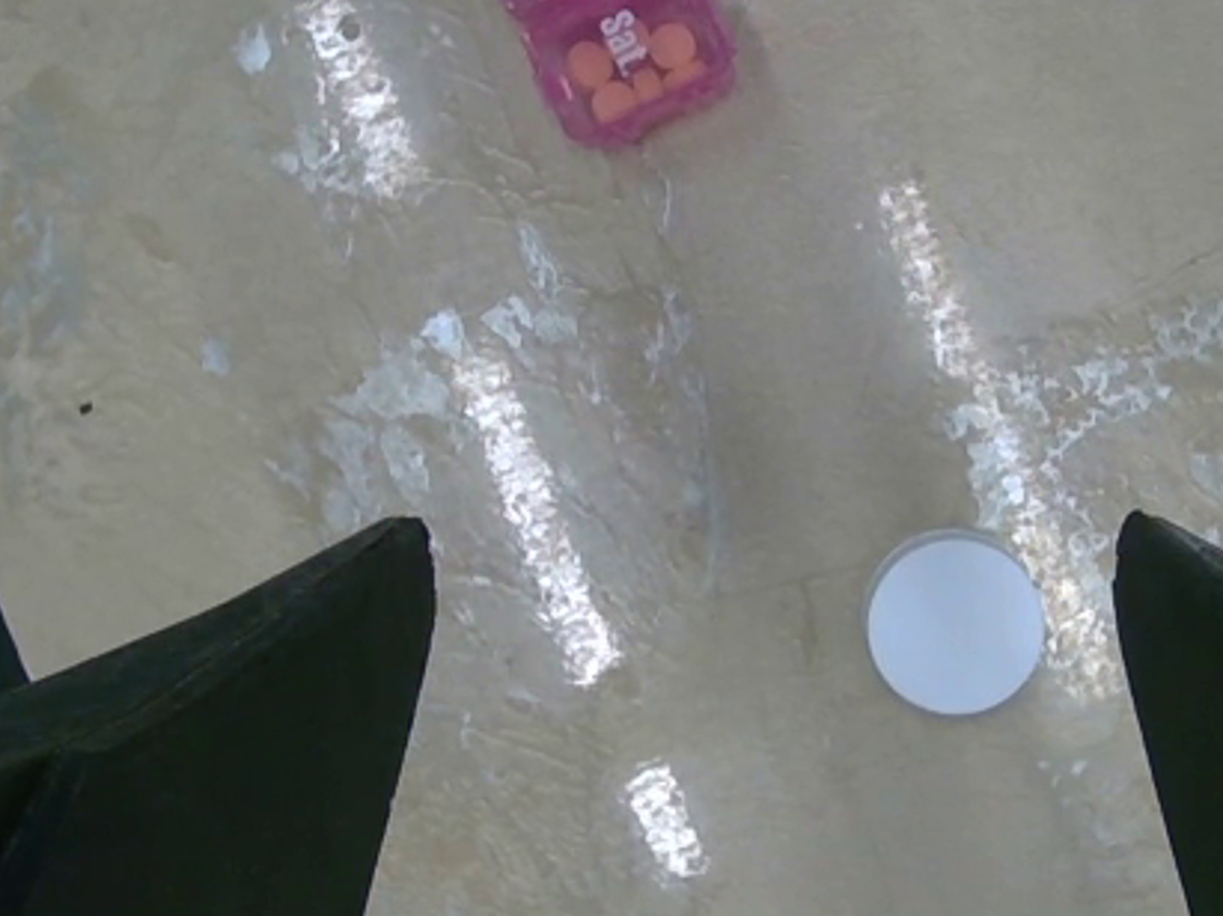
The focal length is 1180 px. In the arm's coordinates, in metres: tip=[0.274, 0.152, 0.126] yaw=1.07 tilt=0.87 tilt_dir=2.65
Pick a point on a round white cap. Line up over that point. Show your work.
Round white cap: pixel (953, 626)
Going straight down, the gripper lands at: (781, 476)
Error right in the picture ≈ 0.038 m
Error up in the picture ≈ -0.032 m
Picture right, in the arm's axes = (cos(yaw), sin(yaw)) = (cos(1.07), sin(1.07)) = (0.480, 0.877)
Picture up, in the arm's axes = (-sin(yaw), cos(yaw)) = (-0.877, 0.480)
Move = error right × picture right + error up × picture up = 0.038 × (0.480, 0.877) + (-0.032) × (-0.877, 0.480) = (0.046, 0.018) m
New position = tip + move = (0.274, 0.152) + (0.046, 0.018) = (0.320, 0.170) m
Distance to move = √(0.046² + 0.018²) = 0.049 m
Already lined up (within 0.02 m)? 0.049 ≥ 0.02, so no
